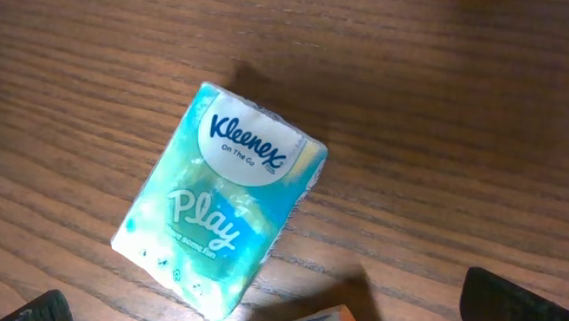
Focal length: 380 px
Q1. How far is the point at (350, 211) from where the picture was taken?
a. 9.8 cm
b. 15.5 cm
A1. b. 15.5 cm

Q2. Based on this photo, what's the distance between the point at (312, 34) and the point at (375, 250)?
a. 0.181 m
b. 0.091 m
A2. b. 0.091 m

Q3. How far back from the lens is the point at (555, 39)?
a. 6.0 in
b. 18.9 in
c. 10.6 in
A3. a. 6.0 in

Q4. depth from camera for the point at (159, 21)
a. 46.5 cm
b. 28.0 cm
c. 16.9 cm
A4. c. 16.9 cm

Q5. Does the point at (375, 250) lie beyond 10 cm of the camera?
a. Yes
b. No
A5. a. Yes

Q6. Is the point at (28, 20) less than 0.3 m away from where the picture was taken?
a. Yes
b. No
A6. a. Yes

